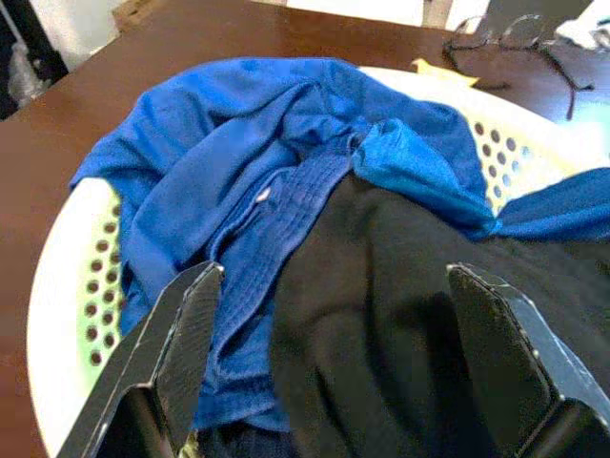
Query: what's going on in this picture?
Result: a gripper is reaching over a pale laundry basket holding blue and black clothes, set on a dark brown surface.
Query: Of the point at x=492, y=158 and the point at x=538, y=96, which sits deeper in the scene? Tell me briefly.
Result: My answer is the point at x=538, y=96.
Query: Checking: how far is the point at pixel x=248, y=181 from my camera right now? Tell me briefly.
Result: Around 8.4 in.
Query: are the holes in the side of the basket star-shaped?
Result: no, they're round
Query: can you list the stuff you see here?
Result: there's a basket with holes, blue and black fabric, a pair of glasses, a brown tabletop and two gripper fingers.
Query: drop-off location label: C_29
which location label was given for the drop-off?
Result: C_29
